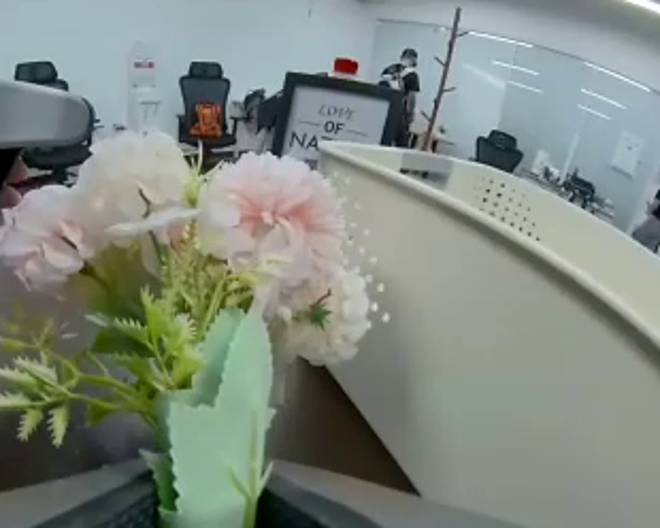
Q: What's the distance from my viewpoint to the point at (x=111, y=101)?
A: 8.3 feet
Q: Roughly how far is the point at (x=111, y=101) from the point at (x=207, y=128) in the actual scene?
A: 3.3 feet
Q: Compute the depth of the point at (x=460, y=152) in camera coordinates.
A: 15.8 feet
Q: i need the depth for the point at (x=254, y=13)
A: 11.1 feet
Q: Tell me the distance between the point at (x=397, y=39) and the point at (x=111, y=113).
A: 14.5 feet
